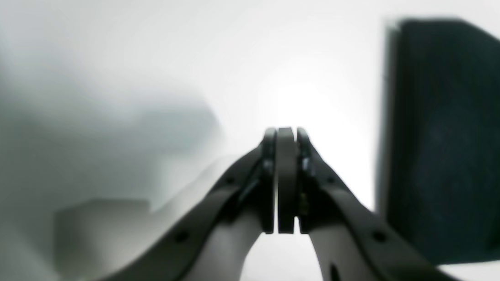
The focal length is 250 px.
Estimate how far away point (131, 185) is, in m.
0.146
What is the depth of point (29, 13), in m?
0.137
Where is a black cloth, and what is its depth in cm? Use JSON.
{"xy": [480, 209], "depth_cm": 19.0}
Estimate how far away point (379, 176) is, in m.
0.175
